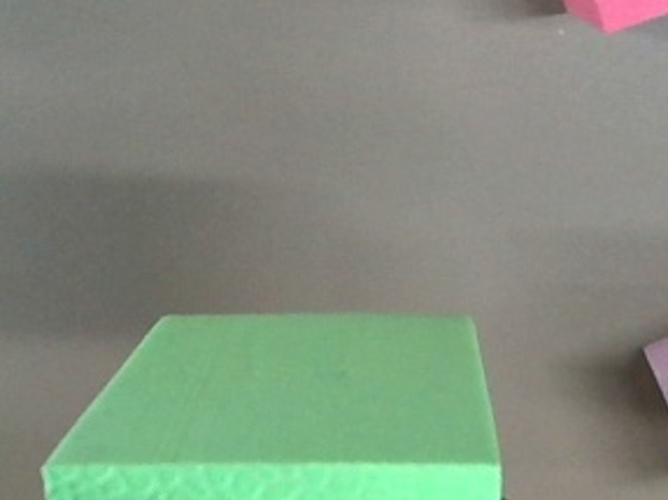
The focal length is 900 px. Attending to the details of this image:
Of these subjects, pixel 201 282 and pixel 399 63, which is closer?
pixel 399 63

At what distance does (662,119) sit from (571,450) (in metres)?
0.13

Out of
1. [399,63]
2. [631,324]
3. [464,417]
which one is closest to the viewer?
[464,417]

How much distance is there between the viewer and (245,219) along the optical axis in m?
0.33

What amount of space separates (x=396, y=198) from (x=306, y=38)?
0.07 m

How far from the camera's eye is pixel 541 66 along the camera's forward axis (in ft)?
1.00

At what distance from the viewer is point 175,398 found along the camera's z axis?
145mm

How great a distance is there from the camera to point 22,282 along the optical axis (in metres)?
0.35

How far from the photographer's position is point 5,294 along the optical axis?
35.4cm

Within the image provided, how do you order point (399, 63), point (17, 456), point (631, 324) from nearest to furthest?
1. point (399, 63)
2. point (631, 324)
3. point (17, 456)

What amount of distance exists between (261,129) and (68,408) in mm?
142

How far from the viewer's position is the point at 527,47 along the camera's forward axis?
0.30 m

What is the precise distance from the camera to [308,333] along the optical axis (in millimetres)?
171

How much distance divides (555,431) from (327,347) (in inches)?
8.43

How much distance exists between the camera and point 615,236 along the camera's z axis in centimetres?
32.3

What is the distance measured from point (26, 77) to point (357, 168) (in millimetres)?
123

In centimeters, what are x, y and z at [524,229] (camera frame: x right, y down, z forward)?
(6.9, -0.8, 32.5)

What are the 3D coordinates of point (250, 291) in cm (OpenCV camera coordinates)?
(-3.1, 1.6, 34.4)

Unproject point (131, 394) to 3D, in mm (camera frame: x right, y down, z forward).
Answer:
(-33, 23, 148)

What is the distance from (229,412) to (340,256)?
0.20 metres

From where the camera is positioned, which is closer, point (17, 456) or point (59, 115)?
point (59, 115)

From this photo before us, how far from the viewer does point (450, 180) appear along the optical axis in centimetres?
32.1

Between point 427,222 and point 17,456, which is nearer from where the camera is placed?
point 427,222
